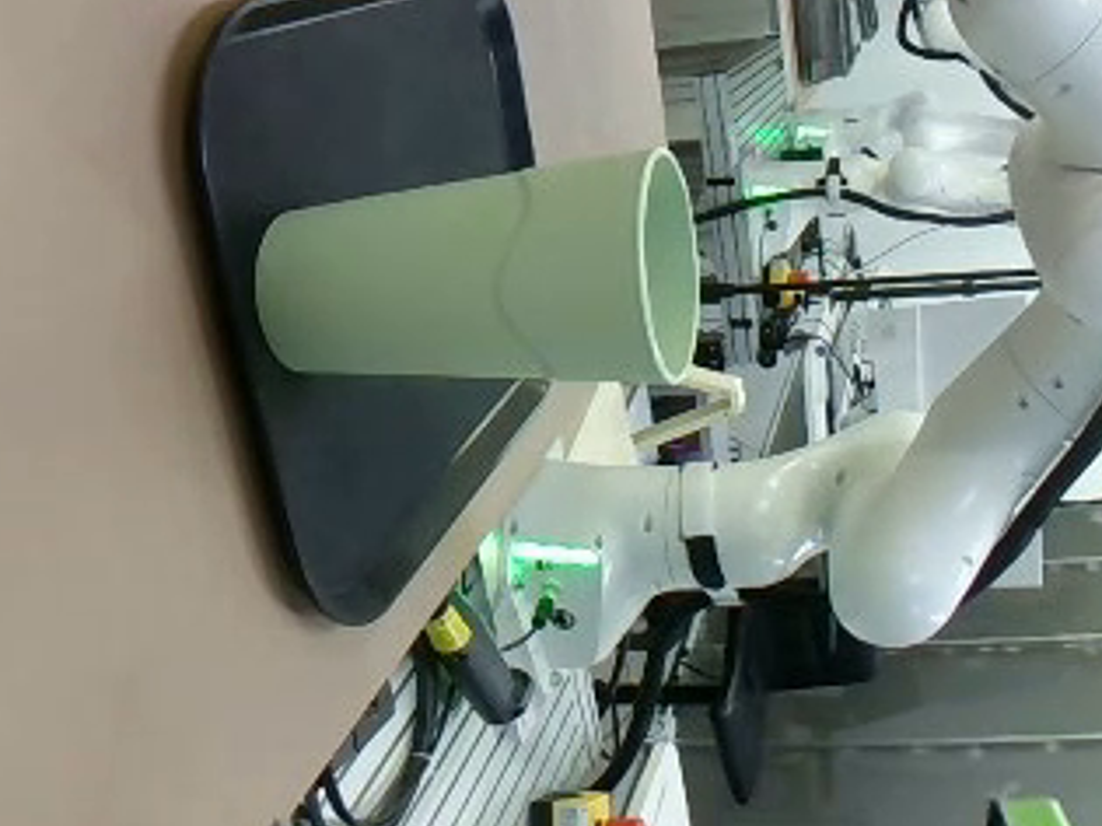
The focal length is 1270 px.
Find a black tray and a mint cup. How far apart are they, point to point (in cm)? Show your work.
Black tray: at (348, 89), depth ≈ 55.6 cm
Mint cup: at (557, 274), depth ≈ 41.7 cm
Gap across the image ≈ 14.8 cm
Depth gap = 55.6 − 41.7 = 13.9 cm
Total distance = √(gap across the image² + depth gap²) = √(14.8² + 13.9²) = 20.3 cm
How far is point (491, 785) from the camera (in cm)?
105.4
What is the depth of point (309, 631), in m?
0.51
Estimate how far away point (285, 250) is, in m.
0.46
